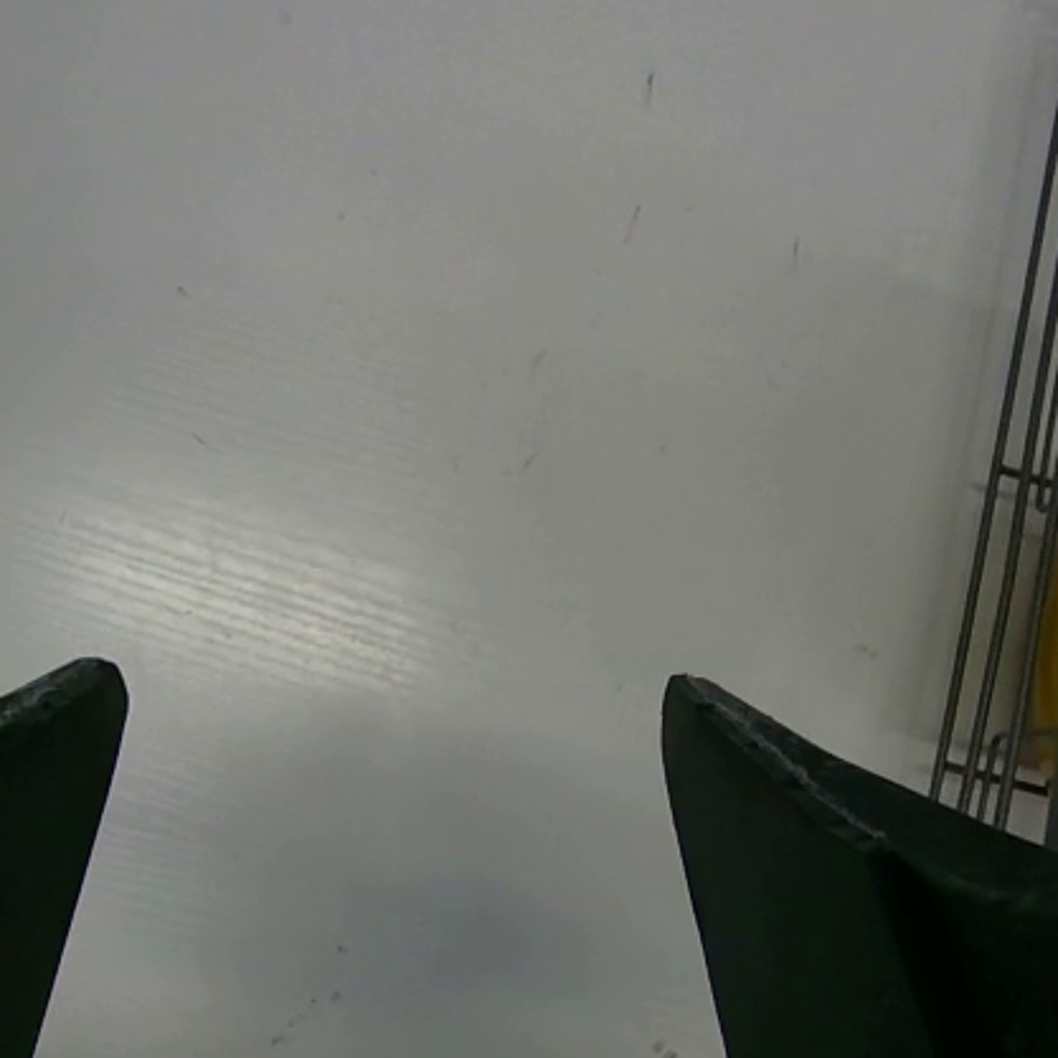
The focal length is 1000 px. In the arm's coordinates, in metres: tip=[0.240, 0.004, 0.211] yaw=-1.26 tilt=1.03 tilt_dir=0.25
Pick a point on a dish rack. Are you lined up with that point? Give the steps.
Dish rack: pixel (1011, 602)
Where the gripper would land if lowered vertically: (355, 713)
Offset right in the picture ≈ 0.240 m
Offset up in the picture ≈ 0.042 m
Picture right, in the arm's axes = (cos(yaw), sin(yaw)) = (cos(-1.26), sin(-1.26)) = (0.306, -0.952)
Picture up, in the arm's axes = (-sin(yaw), cos(yaw)) = (0.952, 0.306)
Move = offset right × picture right + offset up × picture up = 0.240 × (0.306, -0.952) + 0.042 × (0.952, 0.306) = (0.113, -0.216) m
New position = tip + move = (0.240, 0.004) + (0.113, -0.216) = (0.353, -0.212) m
Distance to move = √(0.113² + (-0.216)²) = 0.244 m
Lined up (within 0.02 m)? 0.244 ≥ 0.02, so no
